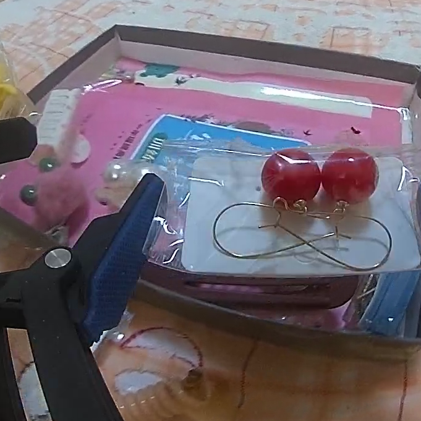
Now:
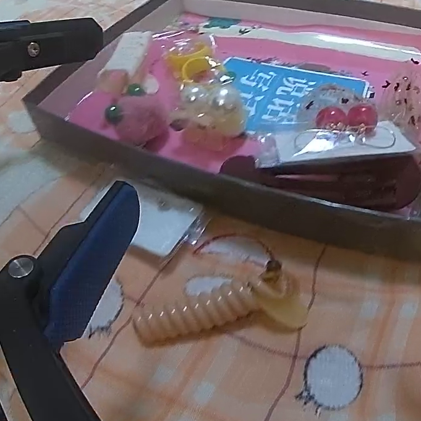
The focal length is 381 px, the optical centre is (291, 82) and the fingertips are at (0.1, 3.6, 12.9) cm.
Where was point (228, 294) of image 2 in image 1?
[150, 398]
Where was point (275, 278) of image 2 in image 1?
[196, 387]
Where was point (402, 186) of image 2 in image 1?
[335, 285]
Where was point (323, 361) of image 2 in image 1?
out of view
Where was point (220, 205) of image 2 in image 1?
[144, 299]
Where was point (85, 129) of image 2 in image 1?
[4, 210]
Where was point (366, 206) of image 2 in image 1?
[296, 307]
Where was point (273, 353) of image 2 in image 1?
out of view
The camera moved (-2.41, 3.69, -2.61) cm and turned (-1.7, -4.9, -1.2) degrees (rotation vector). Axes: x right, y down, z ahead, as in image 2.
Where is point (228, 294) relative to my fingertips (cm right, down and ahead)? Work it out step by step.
Match in image 1: (150, 398)
Lens distortion: too large to triangulate
Estimated depth ~ 14.5 cm
Right of the camera ~ -2.8 cm
Down from the camera ~ 9.2 cm
From the fingertips = (right, down, depth) - fingertips = (-2.8, 9.2, 14.5) - (0.1, 3.6, 12.9) = (-2.9, 5.6, 1.6) cm
If I closed now, would that point be between the fingertips? no
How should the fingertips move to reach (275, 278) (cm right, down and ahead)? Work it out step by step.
Match in image 1: (196, 387)
Lens distortion: too large to triangulate
Estimated depth ~ 15.0 cm
Right of the camera ~ -0.7 cm
Down from the camera ~ 8.5 cm
From the fingertips = (right, down, depth) - fingertips = (-0.7, 8.5, 15.0) - (0.1, 3.6, 12.9) = (-0.8, 4.9, 2.1) cm
If I closed now, would that point be between the fingertips? no
